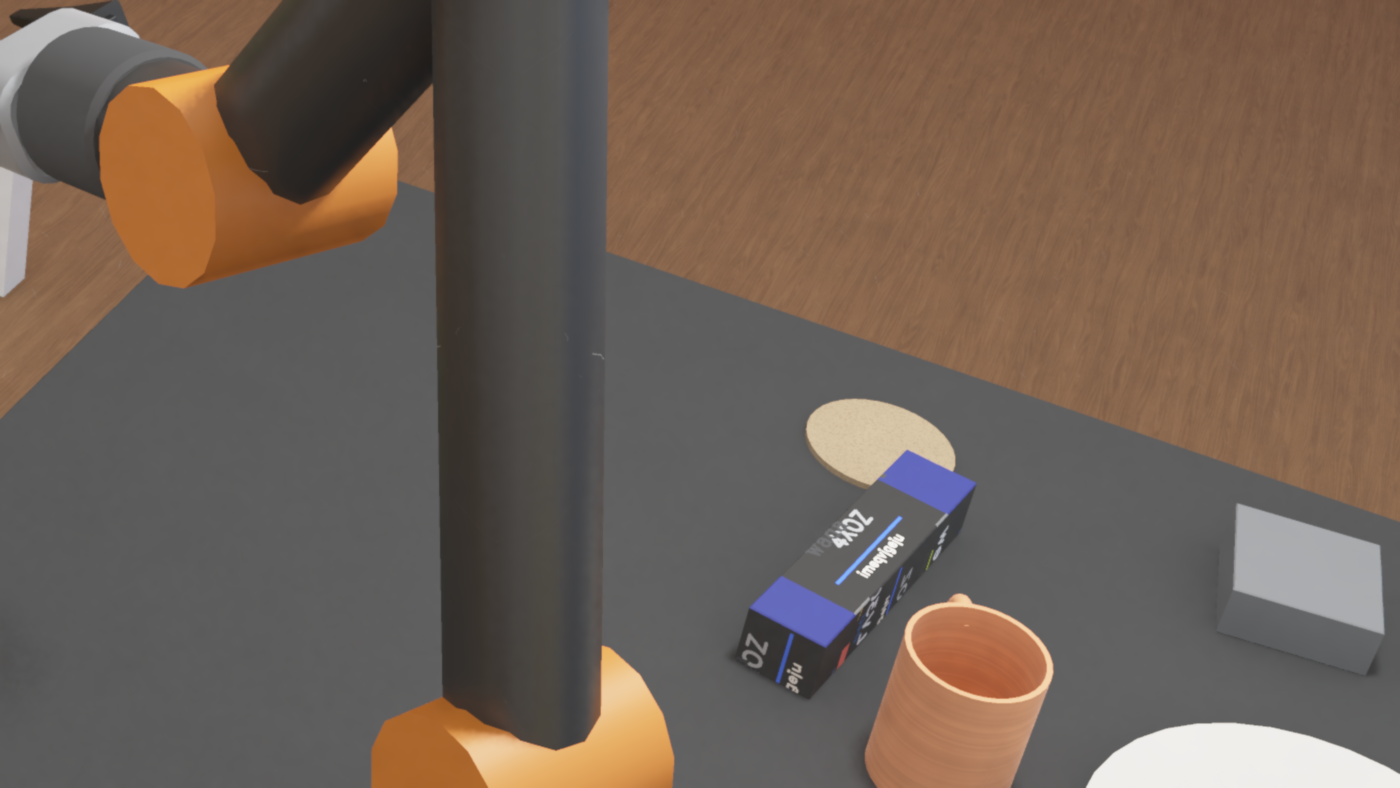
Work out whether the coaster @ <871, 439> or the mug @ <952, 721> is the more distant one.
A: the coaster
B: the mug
A

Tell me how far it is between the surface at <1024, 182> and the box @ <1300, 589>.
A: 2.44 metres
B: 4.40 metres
A

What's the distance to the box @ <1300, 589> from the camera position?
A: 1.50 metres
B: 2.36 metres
A

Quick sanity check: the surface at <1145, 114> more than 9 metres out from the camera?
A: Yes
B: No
B

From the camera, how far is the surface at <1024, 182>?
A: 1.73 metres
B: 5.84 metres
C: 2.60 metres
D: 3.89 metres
D

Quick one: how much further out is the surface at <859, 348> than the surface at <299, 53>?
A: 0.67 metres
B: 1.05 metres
A

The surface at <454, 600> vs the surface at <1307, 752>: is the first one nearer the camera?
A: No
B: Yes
B

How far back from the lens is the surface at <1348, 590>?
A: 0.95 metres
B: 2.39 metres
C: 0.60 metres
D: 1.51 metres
D

